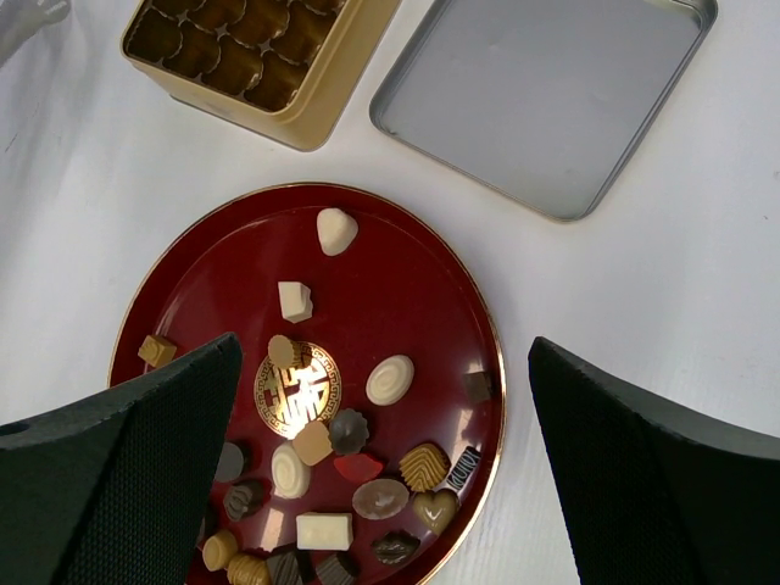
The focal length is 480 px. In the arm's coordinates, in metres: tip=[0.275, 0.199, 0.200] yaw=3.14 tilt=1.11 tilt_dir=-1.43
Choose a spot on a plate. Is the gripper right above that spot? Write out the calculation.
Plate: at (402, 268)
Where the gripper would land: (460, 374)
Gap right in the picture ≈ -0.041 m
Gap up in the picture ≈ 0.077 m
Picture right, in the arm's axes = (cos(yaw), sin(yaw)) = (cos(3.14), sin(3.14)) = (-1.000, 0.002)
Picture up, in the arm's axes = (-sin(yaw), cos(yaw)) = (-0.002, -1.000)
Move = gap right × picture right + gap up × picture up = -0.041 × (-1.000, 0.002) + 0.077 × (-0.002, -1.000) = (0.041, -0.077) m
Target = tip + move = (0.275, 0.199) + (0.041, -0.077) = (0.316, 0.122) m
Distance to move = √(0.041² + (-0.077)²) = 0.087 m
Lined up (within 0.02 m)? 0.087 ≥ 0.02, so no
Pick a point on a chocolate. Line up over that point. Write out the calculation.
Chocolate: at (390, 378)
Where the gripper would land: (460, 374)
Gap right in the picture ≈ -0.048 m
Gap up in the picture ≈ -0.002 m
Picture right, in the arm's axes = (cos(yaw), sin(yaw)) = (cos(3.14), sin(3.14)) = (-1.000, 0.002)
Picture up, in the arm's axes = (-sin(yaw), cos(yaw)) = (-0.002, -1.000)
Move = gap right × picture right + gap up × picture up = -0.048 × (-1.000, 0.002) + (-0.002) × (-0.002, -1.000) = (0.048, 0.002) m
Target = tip + move = (0.275, 0.199) + (0.048, 0.002) = (0.323, 0.201) m
Distance to move = √(0.048² + 0.002²) = 0.048 m
Lined up to begin with (within 0.02 m)? 0.048 ≥ 0.02, so no
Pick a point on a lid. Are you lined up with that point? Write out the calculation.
Lid: at (549, 98)
Where the gripper would land: (460, 374)
Gap right in the picture ≈ 0.068 m
Gap up in the picture ≈ 0.196 m
Picture right, in the arm's axes = (cos(yaw), sin(yaw)) = (cos(3.14), sin(3.14)) = (-1.000, 0.002)
Picture up, in the arm's axes = (-sin(yaw), cos(yaw)) = (-0.002, -1.000)
Move = gap right × picture right + gap up × picture up = 0.068 × (-1.000, 0.002) + 0.196 × (-0.002, -1.000) = (-0.068, -0.196) m
Target = tip + move = (0.275, 0.199) + (-0.068, -0.196) = (0.207, 0.003) m
Distance to move = √((-0.068)² + (-0.196)²) = 0.207 m
Lined up (within 0.02 m)? 0.207 ≥ 0.02, so no
